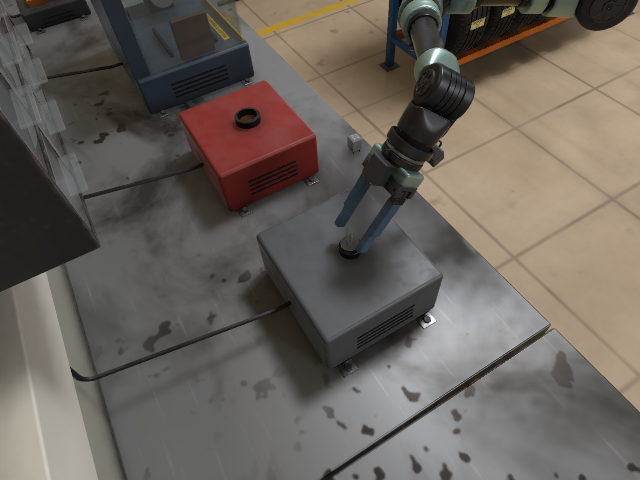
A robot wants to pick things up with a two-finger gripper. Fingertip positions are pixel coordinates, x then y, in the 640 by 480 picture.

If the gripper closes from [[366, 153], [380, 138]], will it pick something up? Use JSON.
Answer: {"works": false, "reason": "misses"}

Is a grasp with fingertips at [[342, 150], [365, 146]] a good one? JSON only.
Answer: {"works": true}

